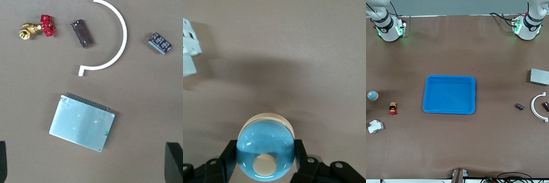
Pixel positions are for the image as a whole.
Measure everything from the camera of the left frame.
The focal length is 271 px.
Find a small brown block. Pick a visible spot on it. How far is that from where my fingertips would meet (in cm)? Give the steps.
Where the fingertips would meet: pixel (85, 157), depth ≈ 16.4 cm
Small brown block: pixel (81, 34), depth ≈ 61.1 cm
Forward = object depth − fingertip depth = 61.1 − 16.4 = 44.7 cm
Right of the fingertips ≈ -3.6 cm
Down from the fingertips ≈ -10.9 cm
Distance = √(forward² + right² + down²) = √(44.7² + (-3.6)² + (-10.9)²) = 46.2 cm
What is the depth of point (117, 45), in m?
0.633
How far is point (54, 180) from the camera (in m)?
0.679
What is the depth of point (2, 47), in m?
0.651
